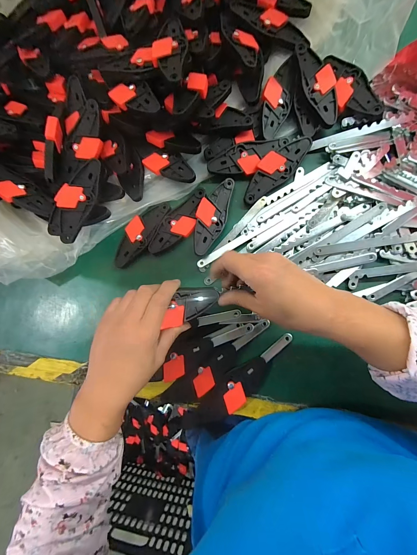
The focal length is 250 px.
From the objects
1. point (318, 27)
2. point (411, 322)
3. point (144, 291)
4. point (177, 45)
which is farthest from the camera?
point (318, 27)

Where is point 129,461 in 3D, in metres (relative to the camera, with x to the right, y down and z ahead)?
(-0.316, 0.740, 0.985)

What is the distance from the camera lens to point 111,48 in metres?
0.349

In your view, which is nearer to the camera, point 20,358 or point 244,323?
point 244,323

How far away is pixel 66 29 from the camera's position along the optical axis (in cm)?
38.7

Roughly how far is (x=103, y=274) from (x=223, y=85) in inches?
13.32

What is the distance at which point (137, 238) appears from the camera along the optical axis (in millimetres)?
392

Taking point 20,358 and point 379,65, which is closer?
point 379,65

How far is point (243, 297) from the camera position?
0.272 m

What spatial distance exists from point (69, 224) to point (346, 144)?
415 millimetres

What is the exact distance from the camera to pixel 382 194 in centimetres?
33.2

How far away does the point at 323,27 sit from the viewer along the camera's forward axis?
0.352m

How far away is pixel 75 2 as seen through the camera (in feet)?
1.253

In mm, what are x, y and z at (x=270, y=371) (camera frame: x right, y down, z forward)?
(89, 134, 350)

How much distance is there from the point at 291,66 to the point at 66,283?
1.605 feet

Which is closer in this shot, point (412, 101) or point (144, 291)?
point (144, 291)

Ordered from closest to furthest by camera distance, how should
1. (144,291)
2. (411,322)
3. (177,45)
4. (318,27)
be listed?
(411,322)
(144,291)
(177,45)
(318,27)

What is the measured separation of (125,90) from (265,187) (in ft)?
0.781

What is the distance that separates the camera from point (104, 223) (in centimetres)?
40.7

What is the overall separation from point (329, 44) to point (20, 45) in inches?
18.83

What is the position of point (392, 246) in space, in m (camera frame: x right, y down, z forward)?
(0.253, -0.042, 0.338)

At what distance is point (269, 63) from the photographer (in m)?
0.372

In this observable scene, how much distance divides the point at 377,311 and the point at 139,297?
243mm
